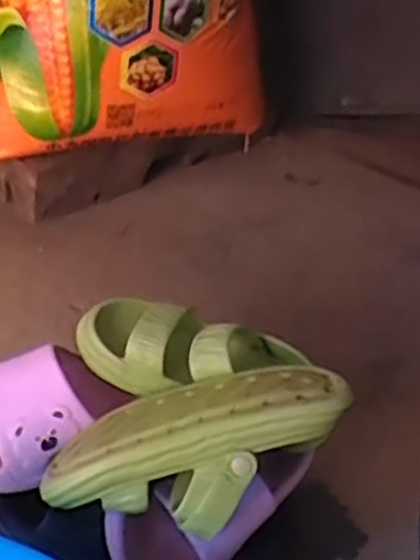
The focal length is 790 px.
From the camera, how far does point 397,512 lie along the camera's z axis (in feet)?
2.57

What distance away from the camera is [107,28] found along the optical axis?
911mm

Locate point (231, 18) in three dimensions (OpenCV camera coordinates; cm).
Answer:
(2.7, -32.7, 99.5)

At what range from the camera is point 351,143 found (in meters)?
1.32

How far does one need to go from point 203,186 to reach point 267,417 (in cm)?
63.9

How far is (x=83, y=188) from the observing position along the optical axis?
1.08m

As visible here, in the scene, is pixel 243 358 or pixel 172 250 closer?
pixel 243 358

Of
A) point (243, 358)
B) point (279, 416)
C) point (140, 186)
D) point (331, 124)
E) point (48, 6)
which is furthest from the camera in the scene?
point (331, 124)

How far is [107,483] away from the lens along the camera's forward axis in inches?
22.51

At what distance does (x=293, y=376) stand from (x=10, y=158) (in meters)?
0.56

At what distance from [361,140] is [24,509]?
0.89 metres

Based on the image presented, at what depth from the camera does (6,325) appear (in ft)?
3.04

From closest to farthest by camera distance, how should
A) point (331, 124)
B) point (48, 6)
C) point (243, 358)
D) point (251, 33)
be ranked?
point (243, 358)
point (48, 6)
point (251, 33)
point (331, 124)

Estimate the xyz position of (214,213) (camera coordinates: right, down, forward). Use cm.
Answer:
(0.7, -9.6, 115.3)

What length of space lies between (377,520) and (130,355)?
0.31 metres

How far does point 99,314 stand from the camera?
69.3cm

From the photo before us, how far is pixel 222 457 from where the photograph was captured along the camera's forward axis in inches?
22.67

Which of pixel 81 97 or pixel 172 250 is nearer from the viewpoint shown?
pixel 81 97

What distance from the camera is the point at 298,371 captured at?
619 mm

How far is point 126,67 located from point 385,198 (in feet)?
1.68

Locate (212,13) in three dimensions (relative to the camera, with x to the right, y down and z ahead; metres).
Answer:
(0.003, -0.325, 0.973)

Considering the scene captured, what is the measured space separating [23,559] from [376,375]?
20.89 inches

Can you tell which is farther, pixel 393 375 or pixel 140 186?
pixel 140 186
